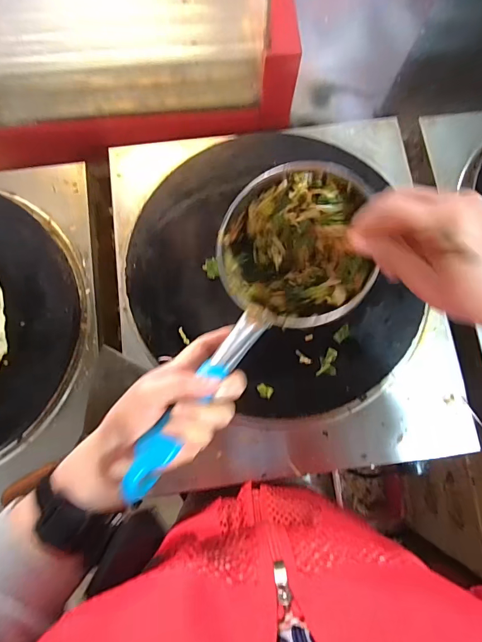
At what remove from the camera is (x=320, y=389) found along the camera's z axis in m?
0.473

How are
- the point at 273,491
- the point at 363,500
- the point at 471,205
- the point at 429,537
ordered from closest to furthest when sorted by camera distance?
1. the point at 471,205
2. the point at 273,491
3. the point at 429,537
4. the point at 363,500

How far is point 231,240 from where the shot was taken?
0.415m

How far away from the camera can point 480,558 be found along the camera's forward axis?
755 millimetres

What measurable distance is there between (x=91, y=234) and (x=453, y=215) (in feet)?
1.568

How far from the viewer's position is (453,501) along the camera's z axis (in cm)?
82.7

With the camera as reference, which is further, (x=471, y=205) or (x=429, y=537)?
(x=429, y=537)

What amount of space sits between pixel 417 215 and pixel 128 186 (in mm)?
451

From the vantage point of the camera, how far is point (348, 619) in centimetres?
20.4

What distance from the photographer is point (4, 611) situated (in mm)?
254

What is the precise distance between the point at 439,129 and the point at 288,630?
0.645 m

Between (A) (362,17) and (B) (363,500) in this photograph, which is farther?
(B) (363,500)

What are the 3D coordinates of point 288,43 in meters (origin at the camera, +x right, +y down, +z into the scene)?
(0.065, -0.380, 0.525)

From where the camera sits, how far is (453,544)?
0.841m

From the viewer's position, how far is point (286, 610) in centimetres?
21.8

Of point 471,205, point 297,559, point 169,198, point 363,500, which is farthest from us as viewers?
point 363,500

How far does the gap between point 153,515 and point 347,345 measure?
298 millimetres

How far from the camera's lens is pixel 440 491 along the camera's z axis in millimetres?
869

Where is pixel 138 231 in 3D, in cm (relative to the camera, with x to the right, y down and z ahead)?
(-13.9, -12.1, 51.7)

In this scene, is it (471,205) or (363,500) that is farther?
(363,500)

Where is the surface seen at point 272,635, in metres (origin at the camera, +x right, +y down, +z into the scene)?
(0.017, 0.166, 0.199)

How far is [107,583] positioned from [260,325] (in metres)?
0.239

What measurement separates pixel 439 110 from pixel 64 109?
0.610 metres
